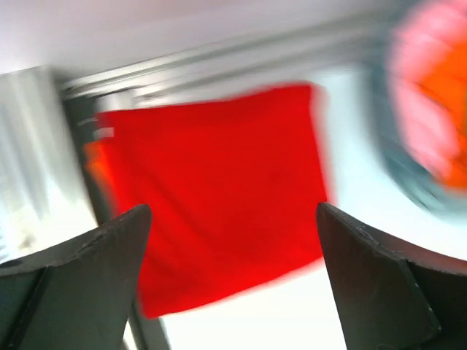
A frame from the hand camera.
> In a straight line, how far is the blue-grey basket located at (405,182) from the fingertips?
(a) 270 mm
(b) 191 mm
(a) 270 mm
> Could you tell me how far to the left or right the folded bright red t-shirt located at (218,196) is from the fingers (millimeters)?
Left: 18 mm.
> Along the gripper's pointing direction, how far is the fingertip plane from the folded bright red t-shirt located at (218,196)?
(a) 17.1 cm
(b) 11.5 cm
(b) 11.5 cm
